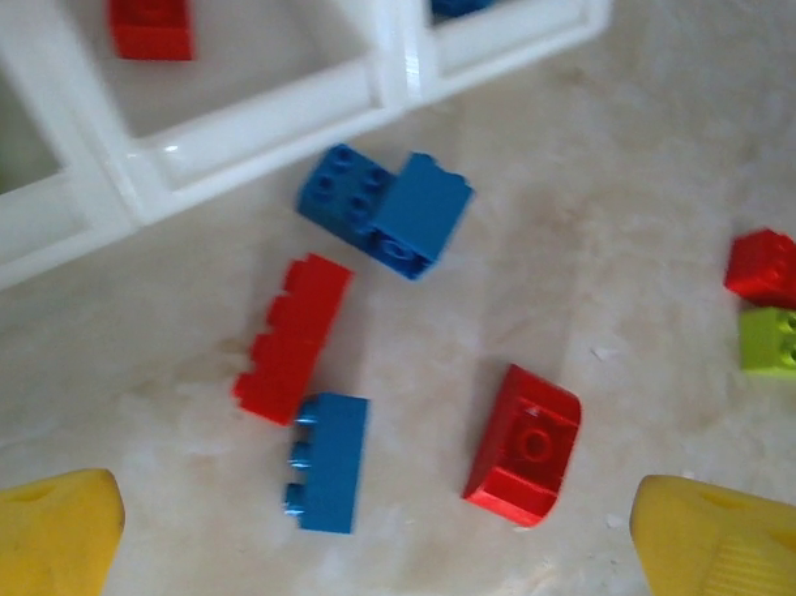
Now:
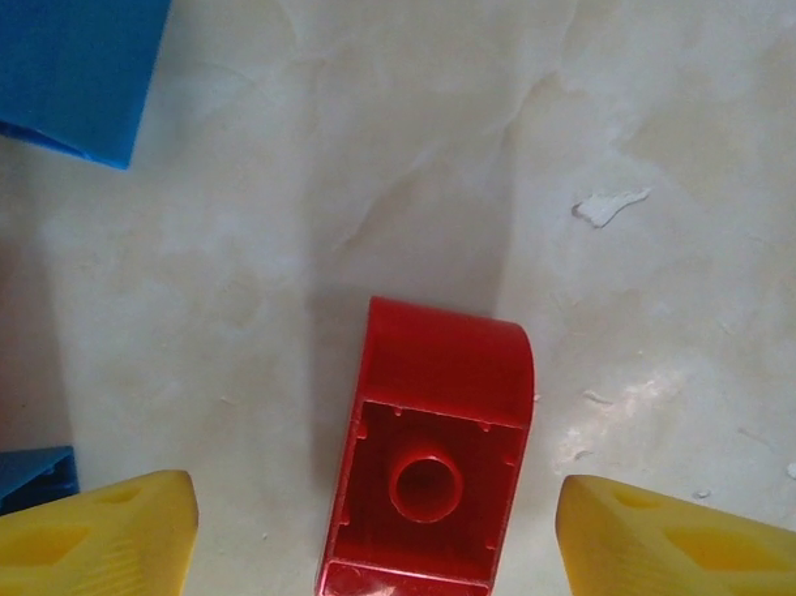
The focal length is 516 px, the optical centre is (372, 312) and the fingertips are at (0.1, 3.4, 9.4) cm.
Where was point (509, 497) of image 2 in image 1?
[568, 457]
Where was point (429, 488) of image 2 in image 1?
[535, 447]
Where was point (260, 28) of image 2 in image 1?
[479, 241]
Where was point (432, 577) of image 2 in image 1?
[534, 485]
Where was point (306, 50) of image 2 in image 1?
[496, 255]
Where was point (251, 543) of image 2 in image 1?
[426, 476]
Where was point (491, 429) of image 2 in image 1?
[564, 425]
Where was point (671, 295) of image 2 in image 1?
[629, 399]
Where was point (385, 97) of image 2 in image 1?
[523, 283]
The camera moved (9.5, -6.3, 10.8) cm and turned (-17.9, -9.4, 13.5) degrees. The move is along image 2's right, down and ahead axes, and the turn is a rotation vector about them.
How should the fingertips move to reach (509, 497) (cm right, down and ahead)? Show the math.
In image 1: (568, 457)
Lens distortion: small
With the camera's turn undone = (568, 457) rotated by (17.9, 9.4, -13.5) degrees = (677, 236)
Shift in y = 236 - 497 = -261 px
Pixels from centre = 236 - 312 = -76 px
Depth = (focal length * move down - pixels from centre * move ahead) / shift = (516 * (-6.3) - (-76) * 10.8) / (-261) = (-3250.8 - (-820.8)) / (-261) = -2430 / (-261) = 9.3 cm
Right of the camera = (x - centre x) * depth / focal length = (509 - 372) * 9.3 / 516 = 2.5 cm
Down from the camera = (y - centre y) * depth / focal length = (497 - 312) * 9.3 / 516 = 3.3 cm
From the fingertips = (right, down, depth) - fingertips = (2.5, 3.3, 9.3) - (0.1, 3.4, 9.4) = (2.4, -0.1, -0.1) cm
Would closing now pinch that exact spot? maybe
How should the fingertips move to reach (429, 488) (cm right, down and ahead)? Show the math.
In image 1: (535, 447)
Lens distortion: small
With the camera's turn undone = (535, 447) rotated by (17.9, 9.4, -13.5) degrees = (639, 234)
Shift in y = 234 - 488 = -254 px
Pixels from centre = 234 - 312 = -78 px
Depth = (focal length * move down - pixels from centre * move ahead) / shift = (516 * (-6.3) - (-78) * 10.8) / (-254) = (-3250.8 - (-842.4)) / (-254) = -2408.4 / (-254) = 9.5 cm
Right of the camera = (x - centre x) * depth / focal length = (429 - 372) * 9.5 / 516 = 1.0 cm
Down from the camera = (y - centre y) * depth / focal length = (488 - 312) * 9.5 / 516 = 3.2 cm
From the fingertips = (right, down, depth) - fingertips = (1.0, 3.2, 9.5) - (0.1, 3.4, 9.4) = (0.9, -0.2, 0.1) cm
Would closing now pinch that exact spot? yes
